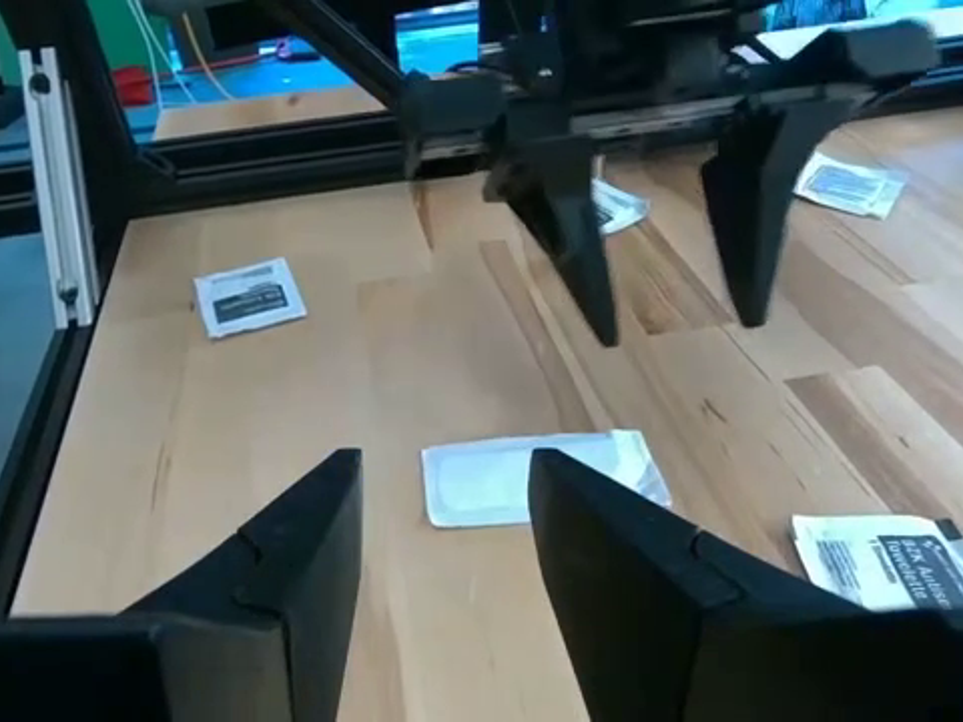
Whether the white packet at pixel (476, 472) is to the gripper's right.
yes
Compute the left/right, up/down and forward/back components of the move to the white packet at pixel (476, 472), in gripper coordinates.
0.9 in right, 2.9 in down and 5.0 in forward
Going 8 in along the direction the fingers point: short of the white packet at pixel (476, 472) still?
no
